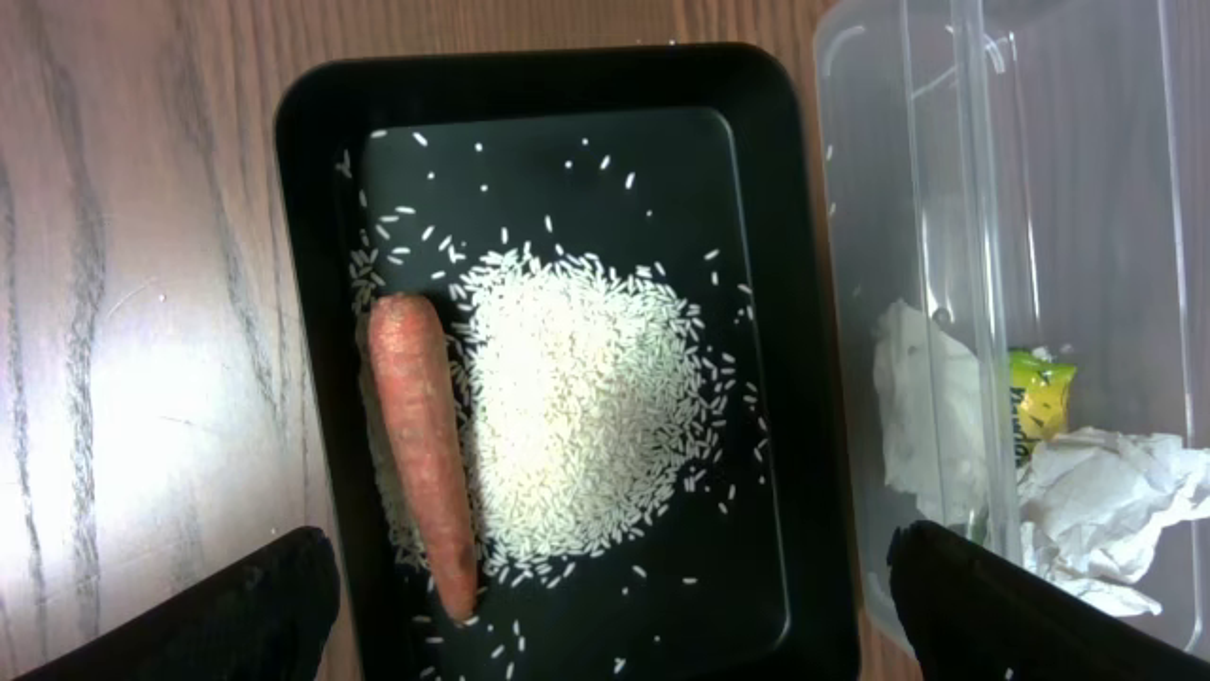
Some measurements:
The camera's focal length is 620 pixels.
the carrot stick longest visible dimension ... 12.6 centimeters
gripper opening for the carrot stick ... 2.3 centimeters
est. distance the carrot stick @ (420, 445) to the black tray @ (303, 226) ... 8.5 centimeters
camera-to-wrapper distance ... 29.9 centimeters
